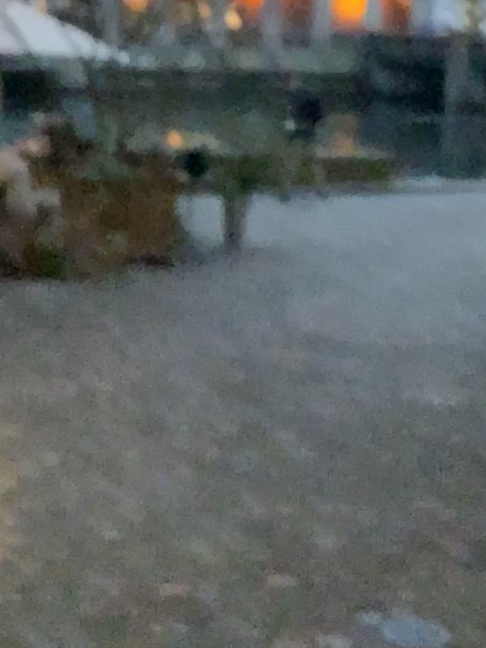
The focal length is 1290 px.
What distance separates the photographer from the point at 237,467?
497 cm

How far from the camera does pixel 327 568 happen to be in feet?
13.0

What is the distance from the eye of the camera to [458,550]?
415cm

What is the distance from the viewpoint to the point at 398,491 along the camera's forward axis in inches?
188

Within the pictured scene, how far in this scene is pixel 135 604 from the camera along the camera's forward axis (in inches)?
143

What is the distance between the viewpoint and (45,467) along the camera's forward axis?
4.83 metres
